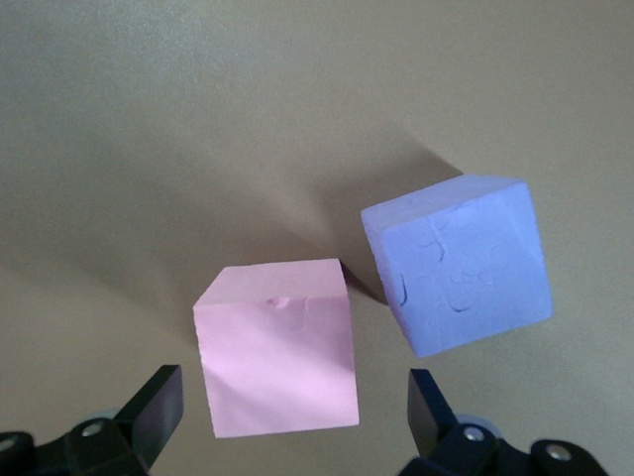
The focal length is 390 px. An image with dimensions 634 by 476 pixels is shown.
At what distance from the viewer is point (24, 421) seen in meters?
0.22

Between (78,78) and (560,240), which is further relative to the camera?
(560,240)

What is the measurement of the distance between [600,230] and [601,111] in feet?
0.21

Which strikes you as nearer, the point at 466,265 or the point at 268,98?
the point at 466,265

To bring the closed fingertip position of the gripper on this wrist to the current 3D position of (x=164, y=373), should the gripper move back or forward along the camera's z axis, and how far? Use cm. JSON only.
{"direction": "back", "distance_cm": 2.4}

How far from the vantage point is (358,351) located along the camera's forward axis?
8.70 inches

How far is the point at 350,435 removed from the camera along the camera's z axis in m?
0.23

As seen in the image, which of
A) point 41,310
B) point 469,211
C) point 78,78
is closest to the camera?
point 469,211

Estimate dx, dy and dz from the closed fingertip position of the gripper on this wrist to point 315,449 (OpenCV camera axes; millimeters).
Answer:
(8, 64, 69)

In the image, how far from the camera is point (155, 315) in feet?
0.69

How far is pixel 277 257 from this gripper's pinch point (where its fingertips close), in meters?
0.07

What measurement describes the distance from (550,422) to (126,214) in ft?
0.91

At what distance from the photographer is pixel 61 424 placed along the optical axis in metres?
0.22

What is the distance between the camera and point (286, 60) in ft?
0.62

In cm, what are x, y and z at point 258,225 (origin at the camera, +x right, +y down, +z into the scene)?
(-3.3, -0.9, 20.4)

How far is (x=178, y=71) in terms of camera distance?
0.19 m

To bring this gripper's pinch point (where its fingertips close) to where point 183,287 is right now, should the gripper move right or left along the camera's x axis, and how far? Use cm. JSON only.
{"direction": "left", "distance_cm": 6.4}

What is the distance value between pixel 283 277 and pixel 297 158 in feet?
0.21

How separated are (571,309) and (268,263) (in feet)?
0.58

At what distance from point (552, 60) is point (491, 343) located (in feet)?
0.51

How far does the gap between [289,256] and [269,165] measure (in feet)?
0.16

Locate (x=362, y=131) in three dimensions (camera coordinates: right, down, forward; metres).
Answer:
(0.022, -0.057, 0.197)

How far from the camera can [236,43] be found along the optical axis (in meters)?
0.19

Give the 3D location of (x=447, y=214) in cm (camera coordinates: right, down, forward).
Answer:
(4.8, -1.1, 14.6)

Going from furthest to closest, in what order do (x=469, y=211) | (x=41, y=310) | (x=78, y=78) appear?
(x=41, y=310)
(x=78, y=78)
(x=469, y=211)

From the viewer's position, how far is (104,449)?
9.4 centimetres

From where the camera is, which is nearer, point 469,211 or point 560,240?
point 469,211
